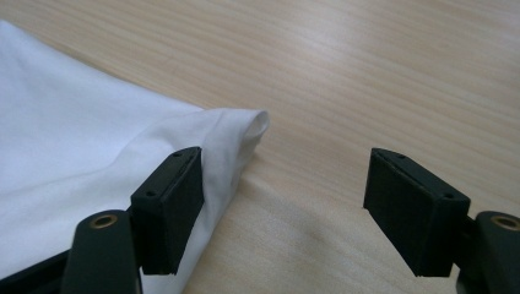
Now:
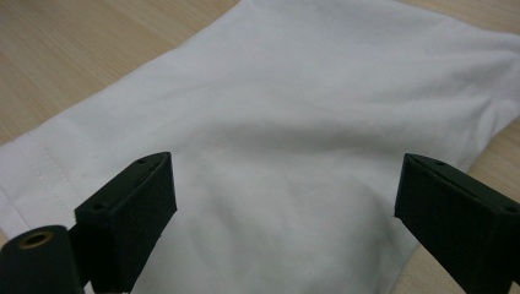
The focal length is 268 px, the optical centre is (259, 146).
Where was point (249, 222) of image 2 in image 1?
out of view
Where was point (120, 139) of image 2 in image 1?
out of view
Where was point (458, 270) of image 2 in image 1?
on the gripper
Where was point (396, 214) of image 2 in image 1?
on the gripper
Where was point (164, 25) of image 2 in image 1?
out of view
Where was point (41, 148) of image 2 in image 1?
out of view
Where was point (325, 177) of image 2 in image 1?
hidden
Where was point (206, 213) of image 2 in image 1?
out of view
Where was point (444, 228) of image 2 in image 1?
on the gripper
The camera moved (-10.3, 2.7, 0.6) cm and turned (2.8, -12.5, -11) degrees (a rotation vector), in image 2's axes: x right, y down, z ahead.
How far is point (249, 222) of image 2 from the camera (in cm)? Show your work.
In image 1: out of view, so can't triangulate
Estimated depth: about 12.0 cm
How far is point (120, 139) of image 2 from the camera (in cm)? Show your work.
In image 1: out of view, so can't triangulate
Estimated depth: about 14.4 cm
